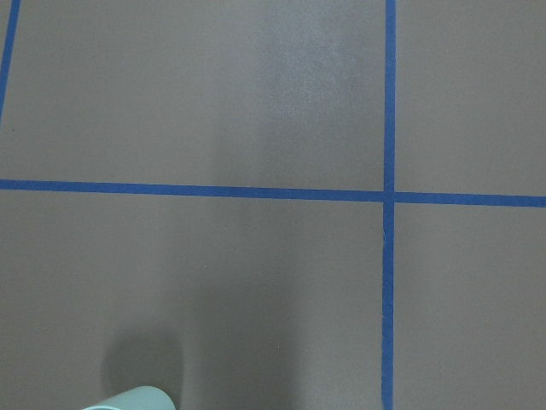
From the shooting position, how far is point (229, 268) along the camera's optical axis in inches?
14.74

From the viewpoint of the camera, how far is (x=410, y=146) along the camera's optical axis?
0.380 metres

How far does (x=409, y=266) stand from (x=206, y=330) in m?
0.197

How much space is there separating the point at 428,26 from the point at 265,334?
0.343 m

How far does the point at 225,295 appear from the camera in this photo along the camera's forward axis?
1.216 feet

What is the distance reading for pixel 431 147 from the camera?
37.8cm

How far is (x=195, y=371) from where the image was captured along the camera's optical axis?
14.25 inches

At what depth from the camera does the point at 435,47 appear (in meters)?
0.393

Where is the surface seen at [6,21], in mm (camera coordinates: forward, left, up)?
(433, 295, 201)

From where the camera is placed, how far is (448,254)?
362 mm

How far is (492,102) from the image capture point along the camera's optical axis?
0.380 m

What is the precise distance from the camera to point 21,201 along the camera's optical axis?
0.399m

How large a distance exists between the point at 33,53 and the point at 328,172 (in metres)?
0.342

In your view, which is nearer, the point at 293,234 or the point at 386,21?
the point at 293,234

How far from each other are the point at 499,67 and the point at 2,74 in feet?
1.694

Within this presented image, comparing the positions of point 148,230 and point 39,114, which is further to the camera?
point 39,114

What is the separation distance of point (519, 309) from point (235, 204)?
0.904 feet

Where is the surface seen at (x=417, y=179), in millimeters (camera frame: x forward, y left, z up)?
(374, -137, 23)

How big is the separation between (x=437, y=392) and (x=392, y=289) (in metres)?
0.095

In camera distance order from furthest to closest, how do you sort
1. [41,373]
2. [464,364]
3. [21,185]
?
[21,185], [41,373], [464,364]

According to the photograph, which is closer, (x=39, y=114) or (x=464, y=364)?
(x=464, y=364)

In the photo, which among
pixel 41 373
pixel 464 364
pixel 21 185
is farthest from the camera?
pixel 21 185

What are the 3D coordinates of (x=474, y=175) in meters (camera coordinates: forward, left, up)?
(0.371, -0.190, 0.026)
